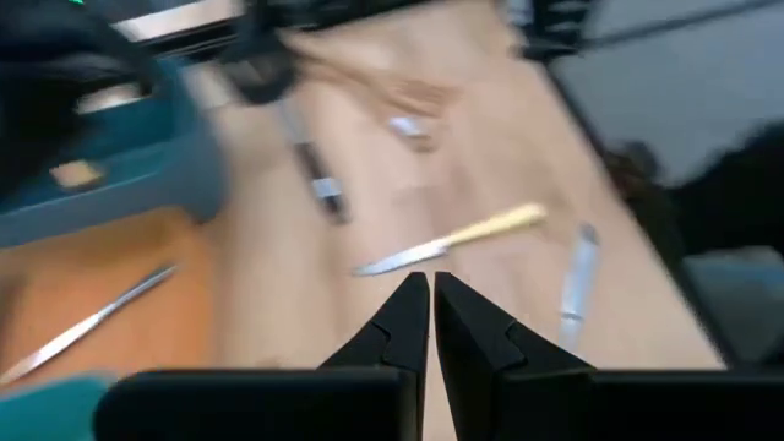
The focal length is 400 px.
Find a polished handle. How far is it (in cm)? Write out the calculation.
Location: (527, 214)
Opposite edges: (447, 244), (544, 208)
Apparent size = √((544 − 447)² + (244 − 208)²) = 103 px
Actual size ≈ 11.8 cm
Distance from the camera = focal length × actual size / apparent size = 400 × 11.8 / 103 = 45.8 cm
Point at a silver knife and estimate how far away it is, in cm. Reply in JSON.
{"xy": [66, 338], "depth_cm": 44.0}
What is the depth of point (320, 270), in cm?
44.5
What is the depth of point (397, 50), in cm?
61.2
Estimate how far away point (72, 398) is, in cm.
31.6
